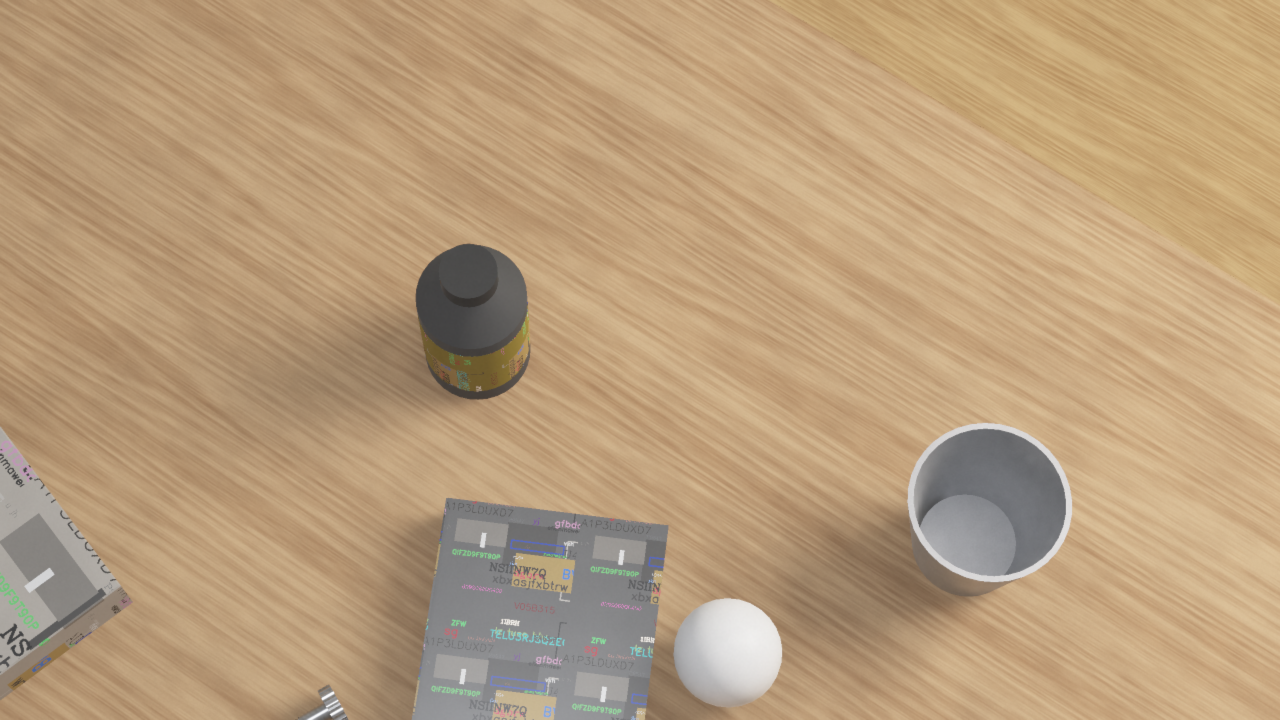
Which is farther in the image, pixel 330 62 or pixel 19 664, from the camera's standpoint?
pixel 330 62

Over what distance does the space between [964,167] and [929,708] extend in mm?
315

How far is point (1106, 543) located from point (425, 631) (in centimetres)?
37.3

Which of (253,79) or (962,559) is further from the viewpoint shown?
(253,79)

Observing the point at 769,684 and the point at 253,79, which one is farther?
the point at 253,79

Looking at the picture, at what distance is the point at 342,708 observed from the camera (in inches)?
50.65

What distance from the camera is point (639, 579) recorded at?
4.284ft

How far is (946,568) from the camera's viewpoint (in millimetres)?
1257

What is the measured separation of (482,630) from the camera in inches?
50.99

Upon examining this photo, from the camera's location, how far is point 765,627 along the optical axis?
1279mm

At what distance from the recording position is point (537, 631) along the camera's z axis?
129.6 centimetres

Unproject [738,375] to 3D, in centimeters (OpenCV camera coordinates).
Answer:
(5.5, 0.9, 137.4)

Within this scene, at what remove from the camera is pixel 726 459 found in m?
1.358

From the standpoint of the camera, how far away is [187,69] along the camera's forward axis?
1.428 m

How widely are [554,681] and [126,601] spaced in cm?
23.4

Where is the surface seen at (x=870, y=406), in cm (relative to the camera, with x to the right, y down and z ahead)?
(12.8, 2.6, 137.0)

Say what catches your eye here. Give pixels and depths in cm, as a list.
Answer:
- cup (986, 508): 134.8 cm

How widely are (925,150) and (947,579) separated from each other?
269 millimetres
